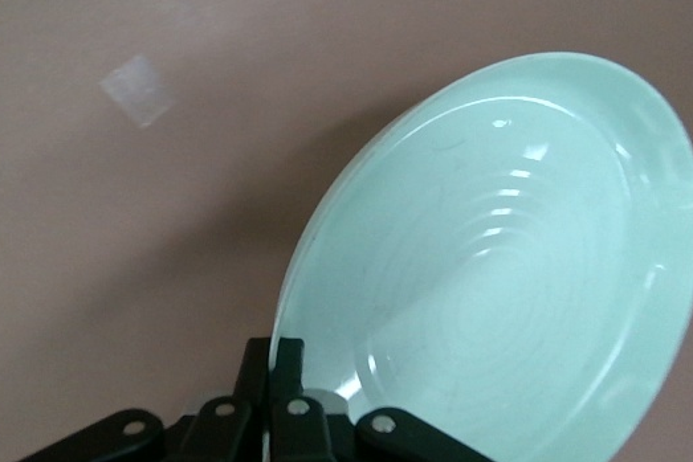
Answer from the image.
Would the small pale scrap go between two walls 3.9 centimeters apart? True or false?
True.
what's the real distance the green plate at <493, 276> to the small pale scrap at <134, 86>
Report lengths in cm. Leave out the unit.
18.0
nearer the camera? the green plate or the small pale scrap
green plate
